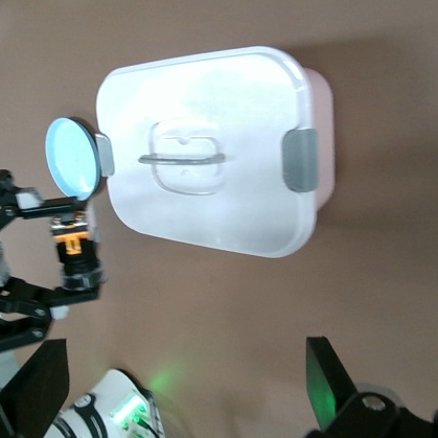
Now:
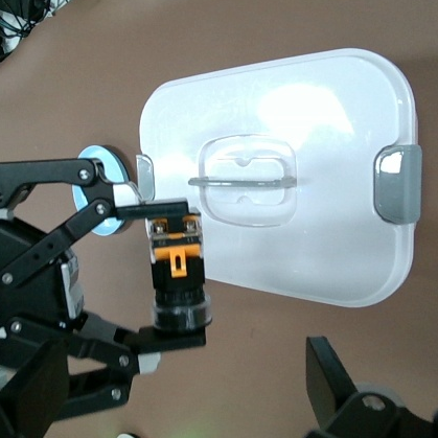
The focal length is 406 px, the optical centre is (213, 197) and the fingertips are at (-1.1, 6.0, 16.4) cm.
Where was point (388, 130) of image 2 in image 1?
[290, 117]
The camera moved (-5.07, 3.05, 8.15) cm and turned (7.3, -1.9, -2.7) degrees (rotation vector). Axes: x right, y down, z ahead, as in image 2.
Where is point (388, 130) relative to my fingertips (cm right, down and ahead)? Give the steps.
In image 1: (290, 117)
Lens distortion: small
With the camera's turn undone = (290, 117) rotated by (-7.3, 1.9, 2.7) degrees = (305, 173)
Parallax in x = 305 - 388 = -83 px
Pixels from centre = 305 - 213 = 92 px
Depth = (focal length * move right - pixels from centre * move ahead) / parallax = (406 * (-5.07) - 92 * 8.15) / (-83) = (-2058.42 - 749.8) / (-83) = -2808.22 / (-83) = 33.8 cm
Right of the camera = (x - centre x) * depth / focal length = (388 - 213) * 33.8 / 406 = 14.6 cm
Down from the camera = (y - centre y) * depth / focal length = (130 - 197) * 33.8 / 406 = -5.6 cm
From the fingertips = (right, down, depth) - fingertips = (14.6, -5.6, 33.8) - (-1.1, 6.0, 16.4) = (15.7, -11.6, 17.4) cm
Between the fingers? no
